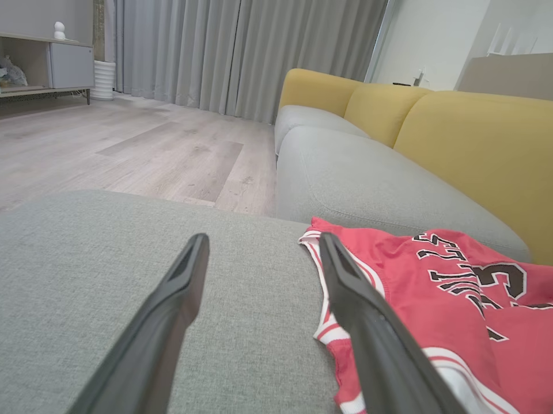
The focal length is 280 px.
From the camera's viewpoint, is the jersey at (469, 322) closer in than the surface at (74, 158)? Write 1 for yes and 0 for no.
1
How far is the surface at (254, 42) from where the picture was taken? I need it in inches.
126.2 in.
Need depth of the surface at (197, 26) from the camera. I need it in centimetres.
312.1 cm.
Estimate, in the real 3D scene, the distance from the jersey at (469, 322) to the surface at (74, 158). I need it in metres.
1.663 m.
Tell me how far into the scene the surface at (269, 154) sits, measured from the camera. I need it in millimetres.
2205 mm.
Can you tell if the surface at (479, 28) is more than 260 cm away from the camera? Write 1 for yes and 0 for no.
0
